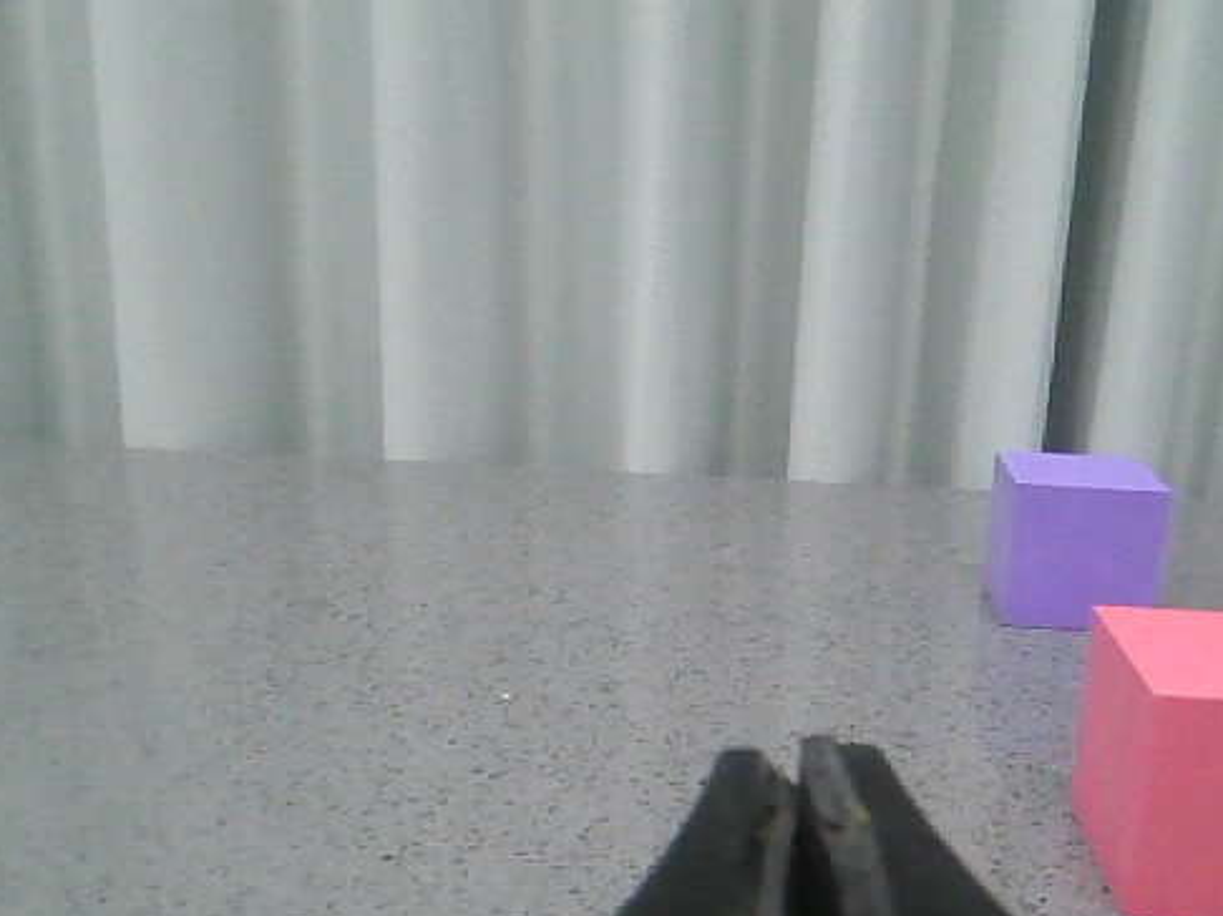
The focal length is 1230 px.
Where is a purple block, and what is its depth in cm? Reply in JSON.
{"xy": [1078, 517], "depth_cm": 48.5}
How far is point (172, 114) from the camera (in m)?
0.66
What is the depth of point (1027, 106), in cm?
66.7
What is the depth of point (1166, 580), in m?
0.57
